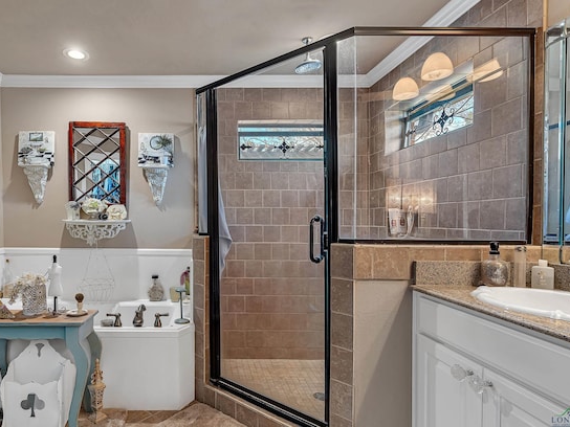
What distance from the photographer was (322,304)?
2022 mm

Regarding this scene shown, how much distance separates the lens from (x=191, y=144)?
10.2 ft

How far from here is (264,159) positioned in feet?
8.95

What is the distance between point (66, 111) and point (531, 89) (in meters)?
3.35

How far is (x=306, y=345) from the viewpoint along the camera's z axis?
2303 mm

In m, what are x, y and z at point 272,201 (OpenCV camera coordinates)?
(-0.10, -0.10, 2.80)

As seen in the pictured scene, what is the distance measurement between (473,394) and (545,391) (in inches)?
12.0

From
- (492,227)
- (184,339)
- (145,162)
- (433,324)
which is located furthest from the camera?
(145,162)

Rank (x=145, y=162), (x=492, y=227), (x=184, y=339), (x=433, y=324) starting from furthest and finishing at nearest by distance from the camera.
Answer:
1. (x=145, y=162)
2. (x=184, y=339)
3. (x=492, y=227)
4. (x=433, y=324)

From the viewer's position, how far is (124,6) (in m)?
1.99

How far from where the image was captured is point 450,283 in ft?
5.27

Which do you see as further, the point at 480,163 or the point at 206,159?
the point at 206,159

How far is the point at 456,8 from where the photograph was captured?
208 centimetres

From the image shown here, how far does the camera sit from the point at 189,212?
10.1 ft

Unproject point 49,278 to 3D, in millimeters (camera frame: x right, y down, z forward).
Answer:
(-1476, 411, 2110)

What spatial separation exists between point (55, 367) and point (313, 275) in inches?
63.3

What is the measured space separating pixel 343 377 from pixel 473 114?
1.47m

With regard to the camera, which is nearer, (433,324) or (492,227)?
(433,324)

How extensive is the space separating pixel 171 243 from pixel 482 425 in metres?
2.54

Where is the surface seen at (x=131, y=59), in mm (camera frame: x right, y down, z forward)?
(-1201, -1206, 2665)

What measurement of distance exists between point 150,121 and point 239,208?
1.23 metres

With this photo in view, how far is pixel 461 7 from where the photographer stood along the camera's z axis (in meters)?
2.06

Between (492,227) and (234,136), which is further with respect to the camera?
(234,136)
